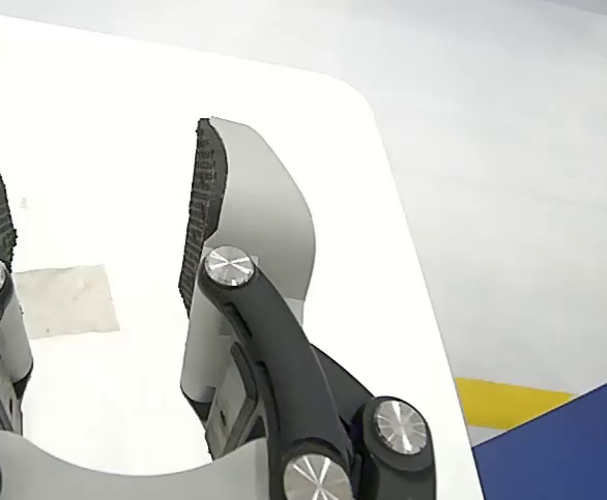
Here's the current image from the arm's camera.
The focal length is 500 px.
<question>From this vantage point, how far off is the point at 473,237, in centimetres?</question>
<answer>148.6</answer>
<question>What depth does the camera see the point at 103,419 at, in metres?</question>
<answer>0.275</answer>
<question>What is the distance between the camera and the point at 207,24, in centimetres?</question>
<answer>167.8</answer>
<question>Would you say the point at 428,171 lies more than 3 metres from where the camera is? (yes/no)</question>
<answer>no</answer>
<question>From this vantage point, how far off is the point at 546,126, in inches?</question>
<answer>76.5</answer>
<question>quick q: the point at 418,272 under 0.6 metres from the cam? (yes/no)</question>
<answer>yes</answer>
